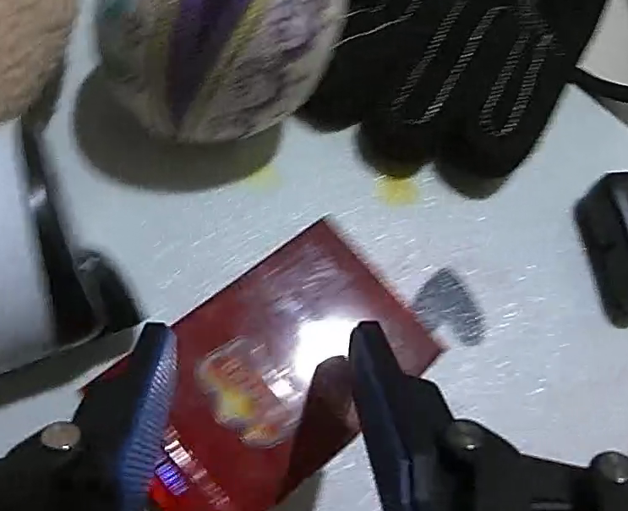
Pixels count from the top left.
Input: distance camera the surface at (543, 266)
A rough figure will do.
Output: Roughly 20 centimetres.
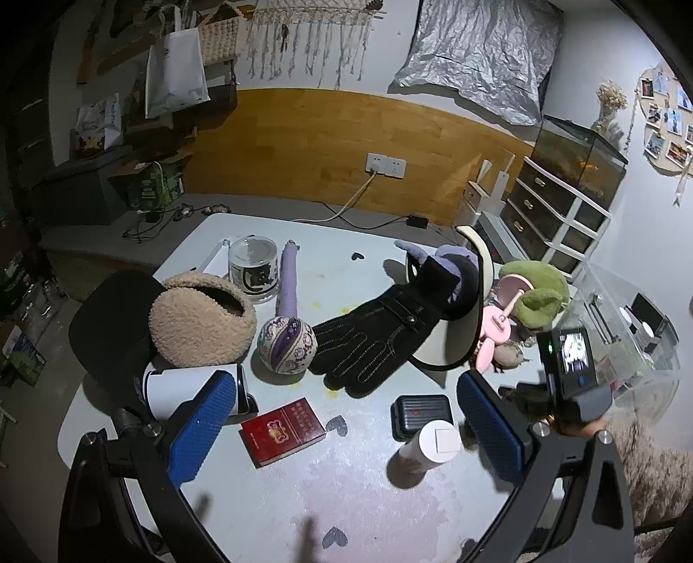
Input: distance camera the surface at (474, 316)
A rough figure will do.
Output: Roughly 35 centimetres.
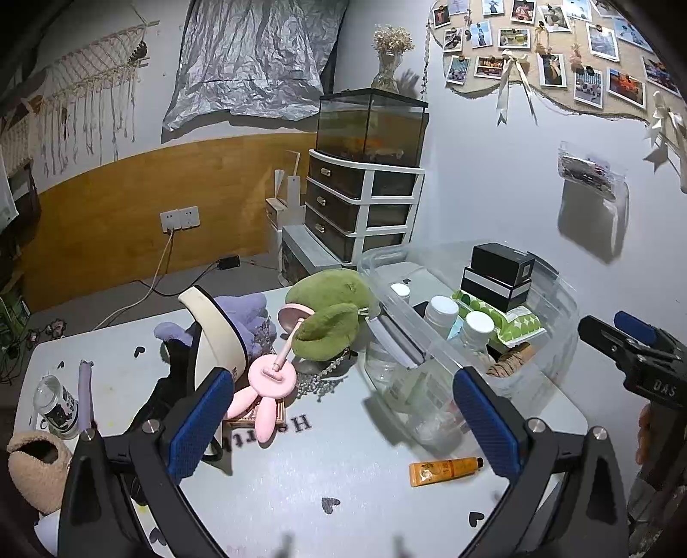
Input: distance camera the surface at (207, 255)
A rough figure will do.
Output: Roughly 101 centimetres.
